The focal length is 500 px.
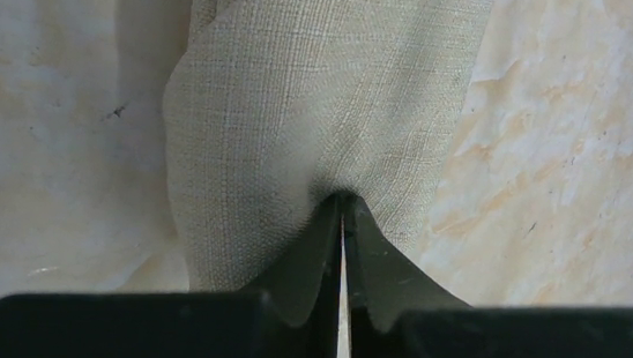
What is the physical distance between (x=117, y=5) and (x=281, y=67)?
38 millimetres

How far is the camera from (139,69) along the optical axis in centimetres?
11.3

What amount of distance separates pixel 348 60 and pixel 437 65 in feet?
0.103

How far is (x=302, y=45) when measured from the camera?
0.102 metres

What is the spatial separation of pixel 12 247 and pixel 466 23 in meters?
0.122

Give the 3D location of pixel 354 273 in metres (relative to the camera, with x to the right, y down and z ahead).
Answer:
(0.007, 0.017, 0.091)

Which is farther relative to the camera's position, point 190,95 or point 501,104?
point 501,104

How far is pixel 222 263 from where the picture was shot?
0.120 metres

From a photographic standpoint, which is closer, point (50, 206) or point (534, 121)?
point (50, 206)

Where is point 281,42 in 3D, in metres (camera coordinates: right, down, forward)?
(-0.007, -0.028, 0.100)

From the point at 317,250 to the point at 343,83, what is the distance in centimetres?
3.8

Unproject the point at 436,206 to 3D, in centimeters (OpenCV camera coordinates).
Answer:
(4.7, 1.0, 19.3)

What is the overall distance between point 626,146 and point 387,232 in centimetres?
19.9

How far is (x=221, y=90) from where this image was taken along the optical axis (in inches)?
4.07

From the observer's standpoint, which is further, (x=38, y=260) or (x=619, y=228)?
(x=619, y=228)

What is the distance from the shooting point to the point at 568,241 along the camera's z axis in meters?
0.275

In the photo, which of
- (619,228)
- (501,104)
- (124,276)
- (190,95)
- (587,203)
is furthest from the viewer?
(619,228)

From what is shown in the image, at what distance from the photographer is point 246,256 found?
0.120m

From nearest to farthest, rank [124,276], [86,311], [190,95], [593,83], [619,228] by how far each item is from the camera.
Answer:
1. [86,311]
2. [190,95]
3. [124,276]
4. [593,83]
5. [619,228]

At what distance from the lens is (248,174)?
0.366ft

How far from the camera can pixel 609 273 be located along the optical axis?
1.085 ft

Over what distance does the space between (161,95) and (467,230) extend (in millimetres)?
145

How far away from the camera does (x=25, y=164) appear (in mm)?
109
